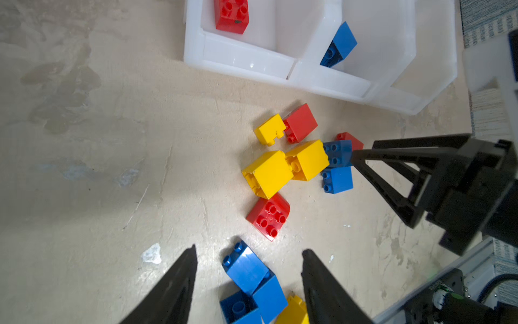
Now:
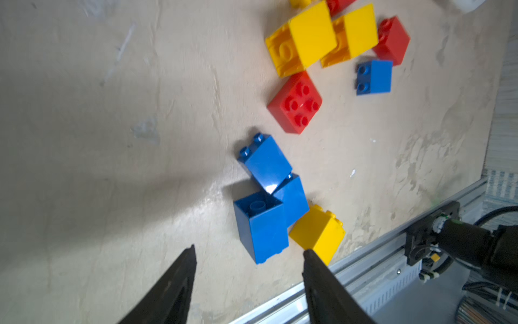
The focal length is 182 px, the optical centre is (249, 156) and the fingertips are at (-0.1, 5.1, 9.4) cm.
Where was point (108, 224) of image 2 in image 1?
out of view
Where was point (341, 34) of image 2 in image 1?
[298, 163]
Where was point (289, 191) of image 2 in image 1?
[267, 290]
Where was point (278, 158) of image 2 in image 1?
[255, 264]
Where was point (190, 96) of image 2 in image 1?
[185, 223]
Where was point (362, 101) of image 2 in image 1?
[330, 196]
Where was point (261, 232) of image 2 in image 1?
out of view
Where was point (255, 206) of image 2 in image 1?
[236, 309]
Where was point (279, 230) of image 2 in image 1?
out of view
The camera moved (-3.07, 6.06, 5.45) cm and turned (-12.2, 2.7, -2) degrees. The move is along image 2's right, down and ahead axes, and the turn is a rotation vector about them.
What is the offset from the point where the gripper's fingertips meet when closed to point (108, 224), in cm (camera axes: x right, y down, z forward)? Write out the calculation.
Match in image 1: out of view, so can't triangulate
Depth ≈ 12.0 cm
Right of the camera ≈ -9.3 cm
Down from the camera ≈ 4.2 cm
Offset = (right, down, depth) - fingertips = (-9.3, 4.2, 12.0) - (-0.1, 5.1, 9.4) = (-9.2, -0.9, 2.6) cm
Is that point where the fingertips would close? no
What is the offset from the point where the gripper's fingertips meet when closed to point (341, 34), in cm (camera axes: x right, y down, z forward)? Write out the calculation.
Match in image 1: (298, 163)
Lens distortion: small, but non-square pixels can throw off triangulation
Depth ≈ 15.0 cm
Right of the camera ≈ 7.6 cm
Down from the camera ≈ -9.4 cm
Offset = (right, down, depth) - fingertips = (7.6, -9.4, 15.0) - (-0.1, 5.1, 9.4) = (7.7, -14.5, 5.6) cm
Is that point where the fingertips would close? no
